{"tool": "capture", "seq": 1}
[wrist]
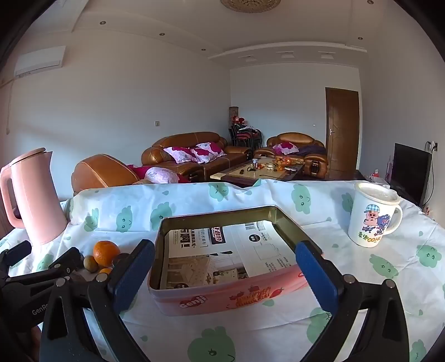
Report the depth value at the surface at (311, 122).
356 centimetres

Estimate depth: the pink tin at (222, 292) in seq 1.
14 centimetres

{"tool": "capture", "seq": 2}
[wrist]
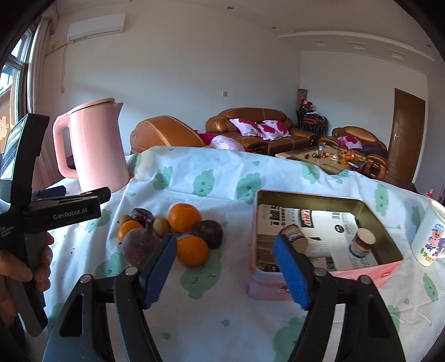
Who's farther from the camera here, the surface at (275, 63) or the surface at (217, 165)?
The surface at (275, 63)

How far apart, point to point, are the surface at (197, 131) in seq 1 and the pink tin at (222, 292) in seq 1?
367 centimetres

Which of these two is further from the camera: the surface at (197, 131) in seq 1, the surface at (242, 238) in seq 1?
The surface at (197, 131) in seq 1

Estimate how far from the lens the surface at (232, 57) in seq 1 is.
323 centimetres

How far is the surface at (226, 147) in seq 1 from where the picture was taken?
364 centimetres

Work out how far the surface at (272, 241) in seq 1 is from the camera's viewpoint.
27 centimetres

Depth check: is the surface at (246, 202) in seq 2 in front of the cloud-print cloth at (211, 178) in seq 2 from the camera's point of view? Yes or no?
Yes

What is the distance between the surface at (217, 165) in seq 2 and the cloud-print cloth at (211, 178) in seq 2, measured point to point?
3 centimetres

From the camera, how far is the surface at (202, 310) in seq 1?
15 centimetres

